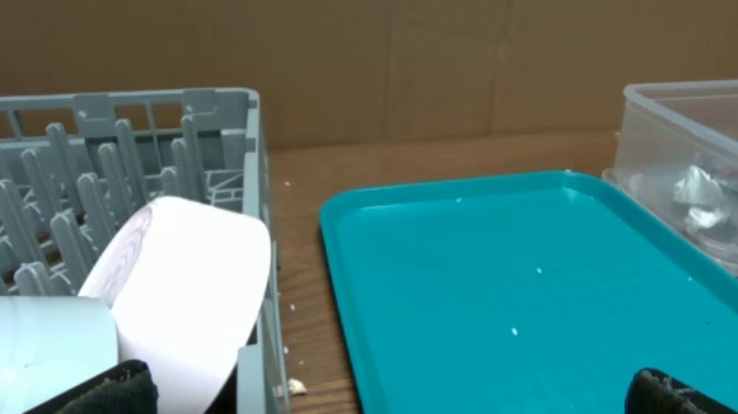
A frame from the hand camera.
Determine if the white bowl @ (3, 349) is positioned left of the end effector. (Y/N)
Y.
After going 3.8 cm forward, am I still short of the white bowl @ (3, 349)? (Y/N)
Y.
